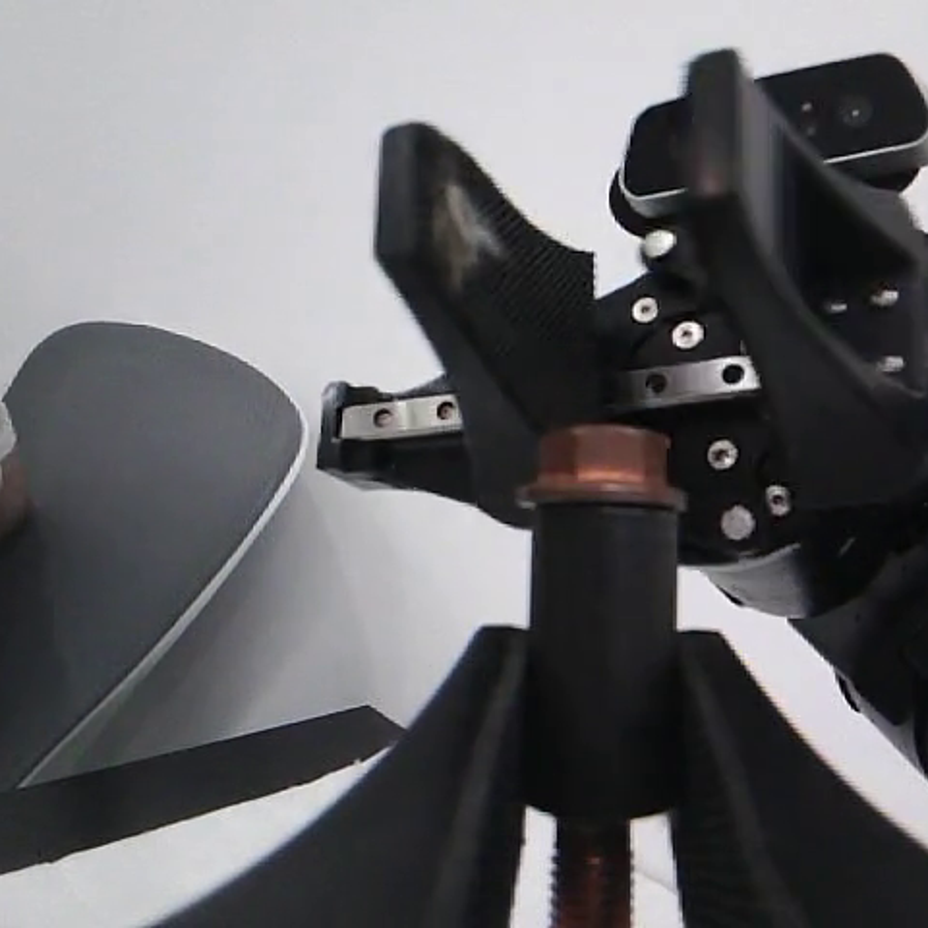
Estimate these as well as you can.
Euclidean distance the copper bolt located at column 602, row 466 to the black sleeve located at column 598, row 638 (inches) = 0.8
the copper bolt located at column 602, row 466 length (inches) = 0.6
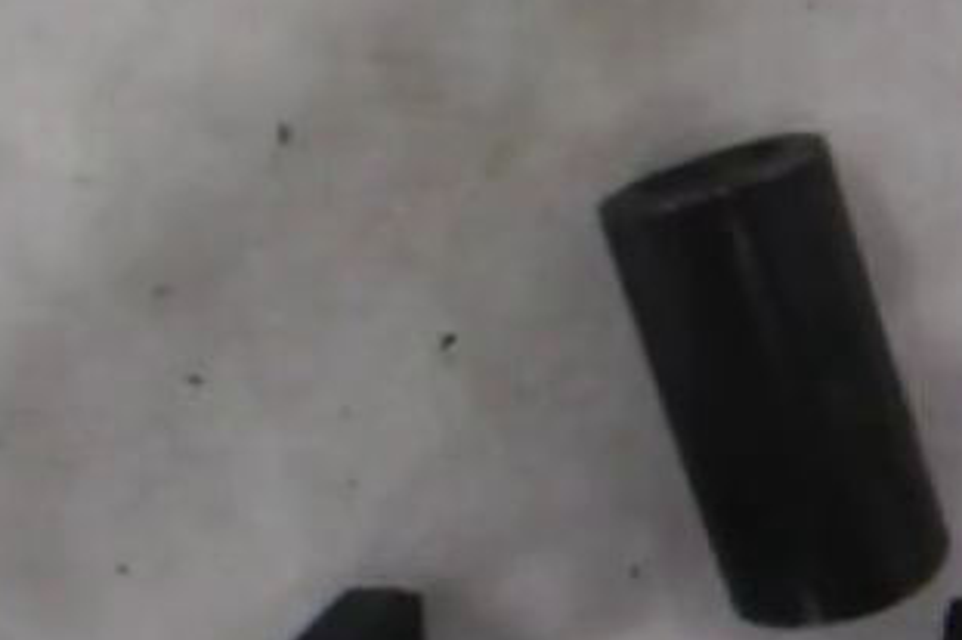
the sleeve located at column 774, row 381 length (inches) = 1.4
